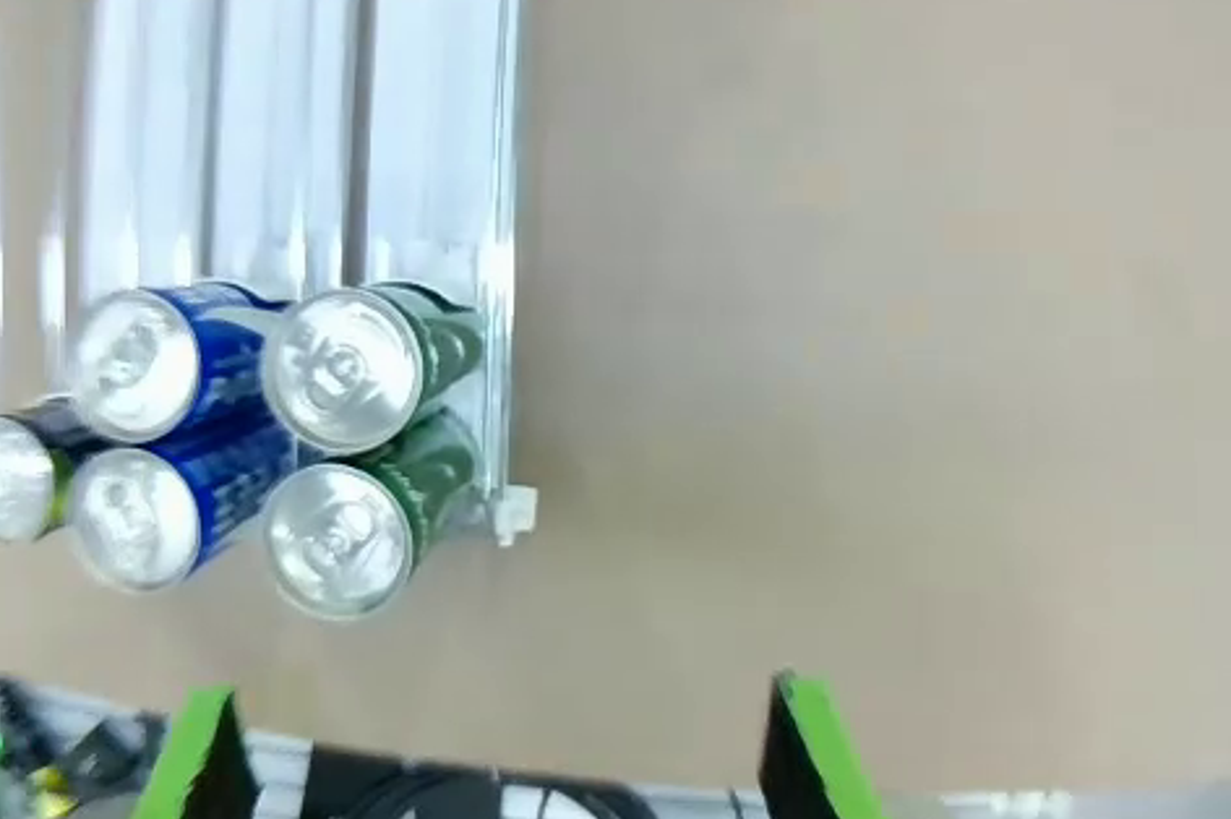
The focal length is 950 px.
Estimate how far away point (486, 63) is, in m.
0.400
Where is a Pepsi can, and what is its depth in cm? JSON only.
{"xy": [165, 363], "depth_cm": 29.3}
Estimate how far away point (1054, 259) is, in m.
0.388
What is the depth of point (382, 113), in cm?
40.8
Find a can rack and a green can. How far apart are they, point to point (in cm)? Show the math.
Can rack: pixel (303, 79), depth: about 41.0 cm
Green can: pixel (350, 528), depth: about 29.2 cm
Difference in the image plane: about 19.2 cm
Depth difference = 41.0 - 29.2 = 11.8 cm
Total distance = sqrt(difference in the image plane^2 + depth difference^2) = sqrt(19.2^2 + 11.8^2) = 22.5 cm
